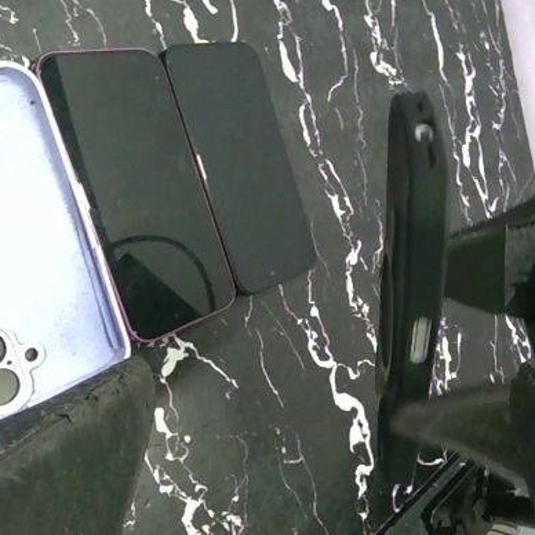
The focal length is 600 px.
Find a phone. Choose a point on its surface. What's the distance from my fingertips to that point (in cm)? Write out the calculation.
Where the fingertips would meet: pixel (330, 373), depth ≈ 14.9 cm
Phone: pixel (108, 90), depth ≈ 29.8 cm
Ahead = object depth − fingertip depth = 29.8 − 14.9 = 14.9 cm
Right of the fingertips ≈ -11.4 cm
Down from the fingertips ≈ -12.4 cm
Total distance = √(ahead² + right² + down²) = √(14.9² + (-11.4)² + (-12.4)²) = 22.5 cm
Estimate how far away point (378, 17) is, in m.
0.473
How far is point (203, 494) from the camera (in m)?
0.336
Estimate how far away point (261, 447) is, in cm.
36.8
